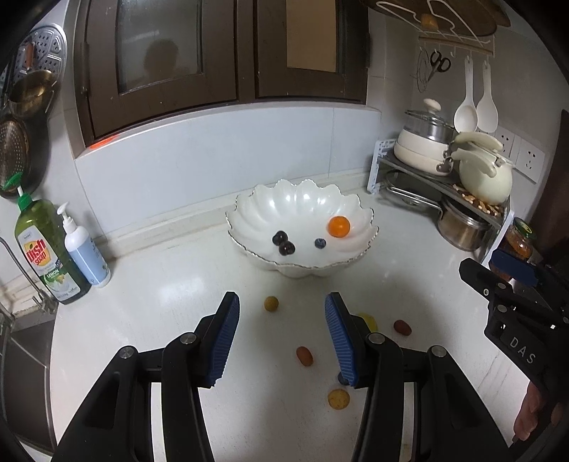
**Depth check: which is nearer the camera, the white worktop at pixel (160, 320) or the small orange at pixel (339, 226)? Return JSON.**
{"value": "white worktop"}

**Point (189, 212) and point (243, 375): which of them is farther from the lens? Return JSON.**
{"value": "point (189, 212)"}

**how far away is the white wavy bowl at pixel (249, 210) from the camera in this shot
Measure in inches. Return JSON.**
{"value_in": 17.9}

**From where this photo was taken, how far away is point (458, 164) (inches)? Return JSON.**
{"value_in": 15.8}

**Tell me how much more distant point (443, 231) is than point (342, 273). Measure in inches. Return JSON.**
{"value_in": 2.8}

